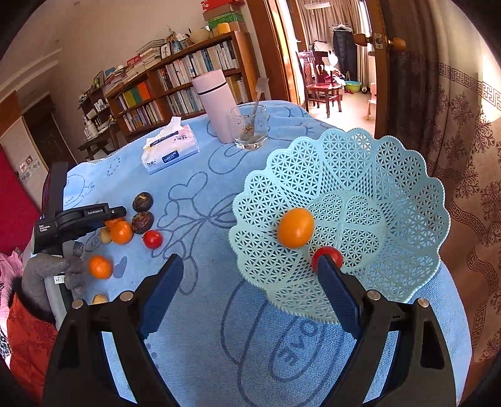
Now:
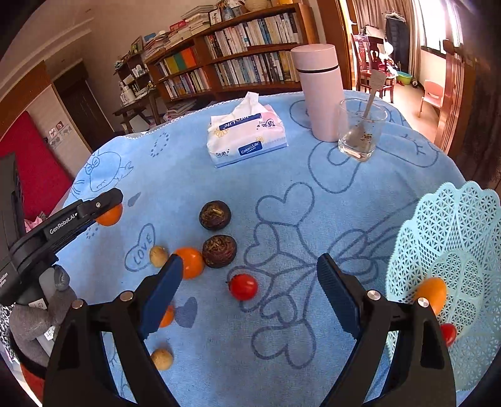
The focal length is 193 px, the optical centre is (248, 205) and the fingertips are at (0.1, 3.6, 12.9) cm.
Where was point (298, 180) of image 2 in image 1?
[199, 170]
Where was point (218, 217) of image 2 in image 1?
[142, 201]
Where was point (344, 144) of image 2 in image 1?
[239, 141]
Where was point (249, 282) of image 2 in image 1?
[155, 235]
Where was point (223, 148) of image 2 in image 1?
[151, 159]
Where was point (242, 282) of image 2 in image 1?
[151, 236]
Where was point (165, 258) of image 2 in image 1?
[110, 236]
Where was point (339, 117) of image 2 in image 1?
[230, 122]
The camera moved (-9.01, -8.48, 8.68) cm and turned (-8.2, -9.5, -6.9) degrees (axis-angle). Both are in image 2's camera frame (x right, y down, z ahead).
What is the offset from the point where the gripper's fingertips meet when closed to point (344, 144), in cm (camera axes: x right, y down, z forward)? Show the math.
Match in image 1: (239, 141)
Lens distortion: too large to triangulate
Depth by eye ≈ 25.9 cm
Right of the camera ≈ 14.8 cm
Down from the camera ≈ -9.2 cm
From the fingertips = (right, down, depth) - fingertips = (14.8, -9.2, 25.9) - (0.1, 3.6, 12.9) = (14.7, -12.8, 13.0) cm
Between the fingers? no
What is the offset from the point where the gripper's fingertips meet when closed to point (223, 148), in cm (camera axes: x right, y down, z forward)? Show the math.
Match in image 1: (151, 159)
Lens distortion: too large to triangulate
Depth by eye ≈ 29.1 cm
Right of the camera ≈ -3.9 cm
Down from the camera ≈ -8.8 cm
From the fingertips = (right, down, depth) - fingertips = (-3.9, -8.8, 29.1) - (0.1, 3.6, 12.9) = (-4.0, -12.4, 16.2) cm
Between the fingers? no
